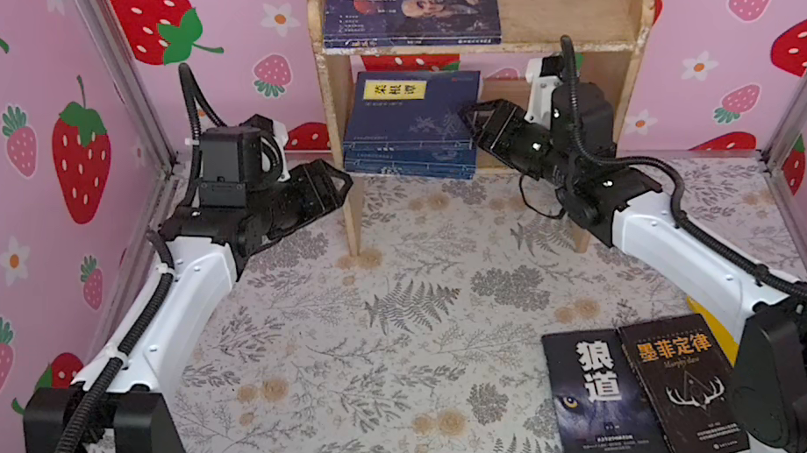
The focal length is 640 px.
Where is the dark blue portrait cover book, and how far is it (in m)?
(371, 0), 0.787 m
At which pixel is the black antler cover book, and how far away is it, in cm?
(674, 360), 94.4 cm
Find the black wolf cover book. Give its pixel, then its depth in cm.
(606, 424), 88.6 cm
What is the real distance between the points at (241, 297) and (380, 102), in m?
0.398
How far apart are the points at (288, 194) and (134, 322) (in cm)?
27.5
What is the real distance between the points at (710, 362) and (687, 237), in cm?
43.6
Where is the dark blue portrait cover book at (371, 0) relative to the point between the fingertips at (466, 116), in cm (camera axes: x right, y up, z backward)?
-12.0, 13.0, 7.7
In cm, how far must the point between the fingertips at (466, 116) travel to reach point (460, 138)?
3.3
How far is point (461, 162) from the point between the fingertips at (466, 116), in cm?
6.7
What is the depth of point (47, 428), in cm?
44.2
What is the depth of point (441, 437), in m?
0.892
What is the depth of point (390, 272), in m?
1.077
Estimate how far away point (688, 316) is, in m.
1.010
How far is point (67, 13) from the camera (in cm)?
96.8
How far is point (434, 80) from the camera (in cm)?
93.3
